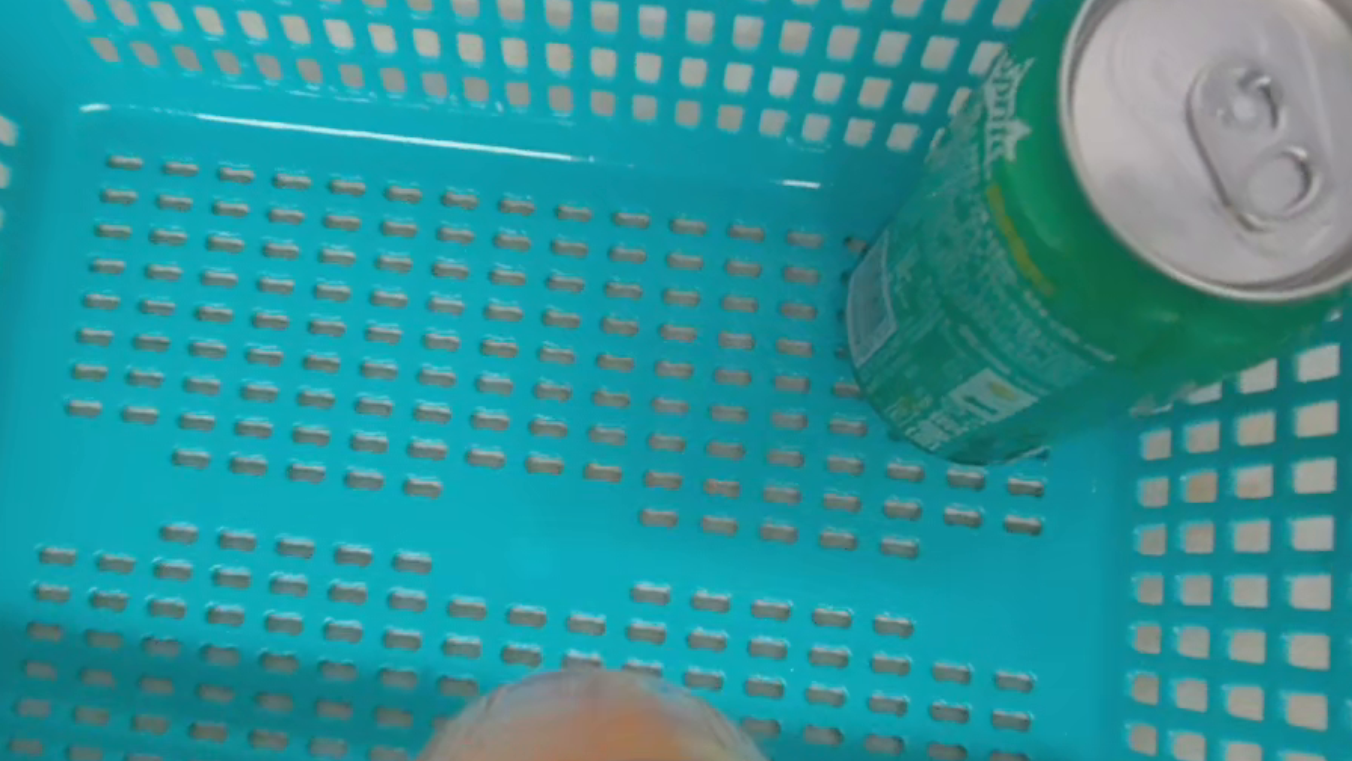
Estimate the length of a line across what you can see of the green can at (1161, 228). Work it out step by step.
Physical size ≈ 6.0 cm
Edges: (990, 69), (1289, 347)
Apparent size = √((1289 - 990)² + (347 - 69)²) = 408 px
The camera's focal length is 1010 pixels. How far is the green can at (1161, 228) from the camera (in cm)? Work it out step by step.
Distance = focal length · physical size / apparent size = 1010 · 6.0 / 408 = 14.9 cm
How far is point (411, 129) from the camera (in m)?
0.267
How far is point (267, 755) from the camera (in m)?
0.251
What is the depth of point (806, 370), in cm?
25.9
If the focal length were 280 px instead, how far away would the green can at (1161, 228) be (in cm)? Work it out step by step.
Distance = focal length · physical size / apparent size = 280 · 6.0 / 408 = 4.1 cm
